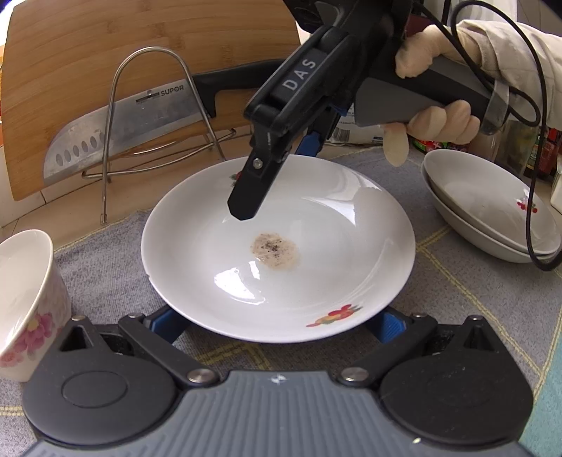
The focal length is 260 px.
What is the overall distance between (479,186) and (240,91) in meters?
0.32

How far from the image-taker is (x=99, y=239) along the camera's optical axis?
0.654 ft

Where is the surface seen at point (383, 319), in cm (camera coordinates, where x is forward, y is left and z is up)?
(10.9, -4.8, -3.8)

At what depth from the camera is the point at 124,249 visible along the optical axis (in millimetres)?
190

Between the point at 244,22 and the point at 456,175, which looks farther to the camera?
the point at 456,175

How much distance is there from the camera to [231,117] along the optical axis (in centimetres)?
26.4

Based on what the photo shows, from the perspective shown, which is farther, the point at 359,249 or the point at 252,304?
the point at 359,249

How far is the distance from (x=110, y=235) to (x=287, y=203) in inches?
6.39

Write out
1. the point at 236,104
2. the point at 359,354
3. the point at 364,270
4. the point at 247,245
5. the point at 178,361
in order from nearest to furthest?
the point at 178,361, the point at 359,354, the point at 364,270, the point at 247,245, the point at 236,104

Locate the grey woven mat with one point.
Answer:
(105, 253)

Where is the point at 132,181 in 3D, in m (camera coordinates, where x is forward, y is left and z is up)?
(0.278, 0.176, 0.065)

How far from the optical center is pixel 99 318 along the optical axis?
140mm

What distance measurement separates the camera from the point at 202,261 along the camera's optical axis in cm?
16.0

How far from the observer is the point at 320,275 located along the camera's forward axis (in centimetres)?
15.6

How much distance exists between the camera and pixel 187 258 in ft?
0.51

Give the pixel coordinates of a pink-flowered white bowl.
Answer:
(25, 302)

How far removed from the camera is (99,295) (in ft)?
0.51

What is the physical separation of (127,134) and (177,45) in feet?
0.37

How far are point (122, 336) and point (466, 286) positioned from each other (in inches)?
8.72
